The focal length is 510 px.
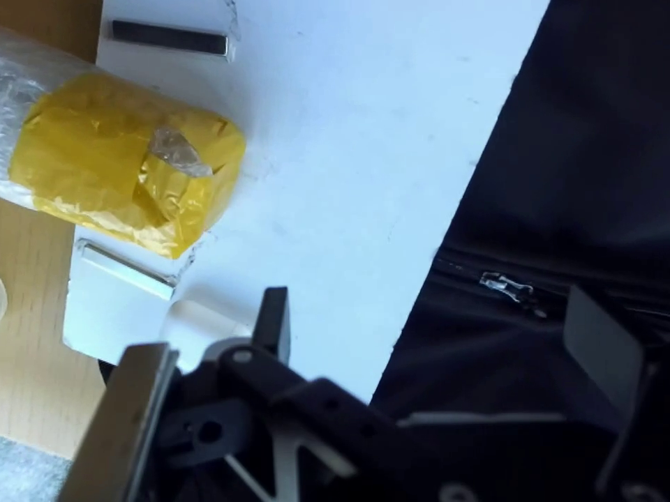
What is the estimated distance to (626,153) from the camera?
0.814 ft

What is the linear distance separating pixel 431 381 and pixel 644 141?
0.570 feet

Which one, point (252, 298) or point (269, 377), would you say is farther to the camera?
point (252, 298)

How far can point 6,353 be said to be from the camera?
0.36 m

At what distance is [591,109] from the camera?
0.24m

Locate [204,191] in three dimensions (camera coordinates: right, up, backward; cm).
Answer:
(-6.0, 2.7, -23.4)

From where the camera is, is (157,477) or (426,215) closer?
(157,477)

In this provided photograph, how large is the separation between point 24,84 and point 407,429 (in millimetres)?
231

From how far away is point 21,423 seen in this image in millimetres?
381

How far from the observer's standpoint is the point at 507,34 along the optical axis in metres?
0.23

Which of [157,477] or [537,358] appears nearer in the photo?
[157,477]

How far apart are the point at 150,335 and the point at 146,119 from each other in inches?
5.86

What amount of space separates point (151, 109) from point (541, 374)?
256 millimetres

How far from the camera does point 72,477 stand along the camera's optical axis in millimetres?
80

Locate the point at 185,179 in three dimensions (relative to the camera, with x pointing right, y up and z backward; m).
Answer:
(-0.065, 0.031, -0.223)

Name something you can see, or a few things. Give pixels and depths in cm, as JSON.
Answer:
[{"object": "white board", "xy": [339, 175], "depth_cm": 26.6}, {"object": "black jacket", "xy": [626, 175], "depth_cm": 25.2}, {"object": "small white block", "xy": [199, 328], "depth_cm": 29.4}]

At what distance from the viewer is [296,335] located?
0.30 meters

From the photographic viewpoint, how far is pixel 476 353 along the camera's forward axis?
303 mm
